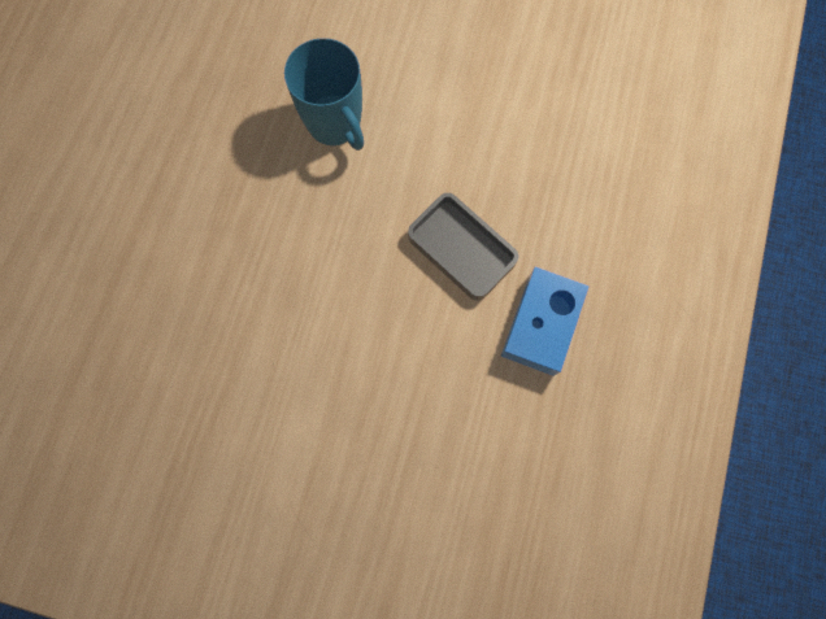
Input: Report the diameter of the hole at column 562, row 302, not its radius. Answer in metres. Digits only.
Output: 0.026
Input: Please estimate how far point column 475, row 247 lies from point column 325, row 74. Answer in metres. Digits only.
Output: 0.244
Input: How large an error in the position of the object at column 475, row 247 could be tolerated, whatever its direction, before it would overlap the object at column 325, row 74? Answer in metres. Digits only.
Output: 0.091
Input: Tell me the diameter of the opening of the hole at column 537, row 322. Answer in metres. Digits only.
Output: 0.012
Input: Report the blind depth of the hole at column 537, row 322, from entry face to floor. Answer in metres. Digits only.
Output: 0.016
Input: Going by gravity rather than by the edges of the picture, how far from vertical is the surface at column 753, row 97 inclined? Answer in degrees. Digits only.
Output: 90
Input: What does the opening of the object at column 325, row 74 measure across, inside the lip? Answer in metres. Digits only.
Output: 0.071
